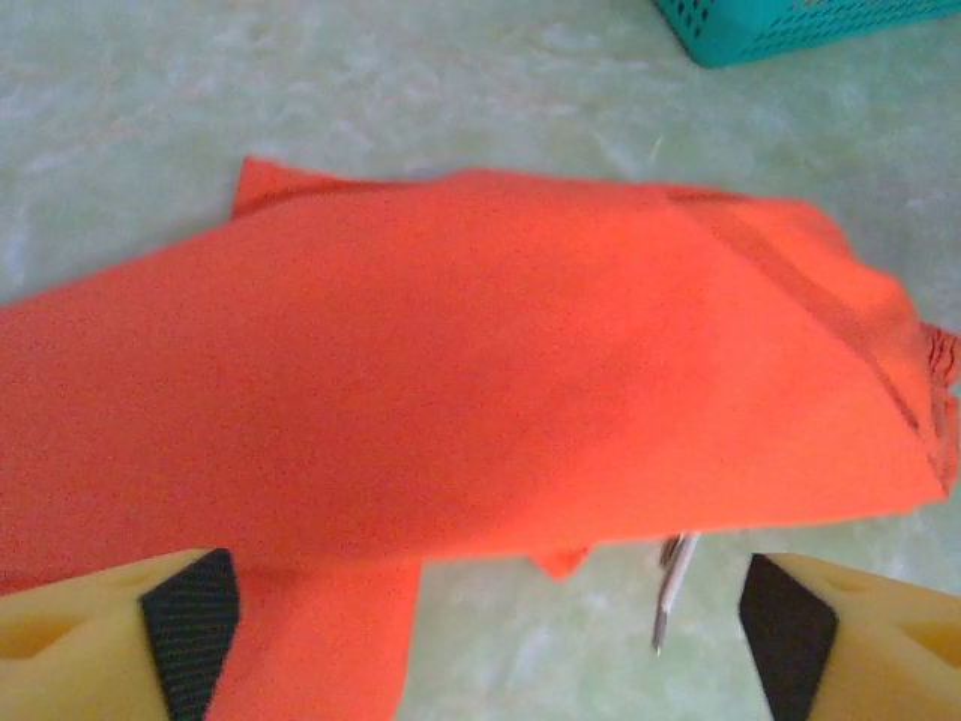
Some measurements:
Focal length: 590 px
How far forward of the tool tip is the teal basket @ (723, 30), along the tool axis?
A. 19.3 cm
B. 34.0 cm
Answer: B
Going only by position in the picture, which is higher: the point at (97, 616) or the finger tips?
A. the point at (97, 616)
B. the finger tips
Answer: B
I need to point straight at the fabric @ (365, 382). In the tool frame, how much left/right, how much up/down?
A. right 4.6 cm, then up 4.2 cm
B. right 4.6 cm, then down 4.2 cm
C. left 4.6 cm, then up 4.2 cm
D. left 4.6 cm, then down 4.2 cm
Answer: D
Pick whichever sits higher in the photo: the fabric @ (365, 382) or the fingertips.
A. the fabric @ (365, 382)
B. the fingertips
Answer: A
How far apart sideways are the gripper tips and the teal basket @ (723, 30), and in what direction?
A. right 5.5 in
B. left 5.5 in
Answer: A
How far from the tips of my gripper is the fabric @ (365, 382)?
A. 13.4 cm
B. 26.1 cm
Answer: A
